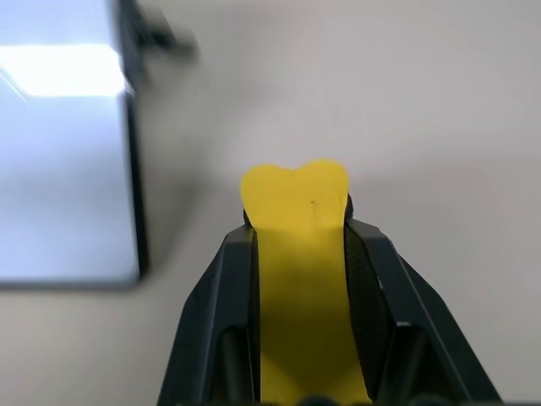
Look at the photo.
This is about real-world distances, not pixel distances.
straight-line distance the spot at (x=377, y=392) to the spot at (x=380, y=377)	0.4 centimeters
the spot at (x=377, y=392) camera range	6.7 centimeters
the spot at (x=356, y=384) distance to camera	8.0 centimeters
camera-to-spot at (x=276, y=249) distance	8.8 centimeters
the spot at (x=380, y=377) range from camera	6.6 centimeters
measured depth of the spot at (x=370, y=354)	6.9 centimeters
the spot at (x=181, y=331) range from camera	6.1 centimeters
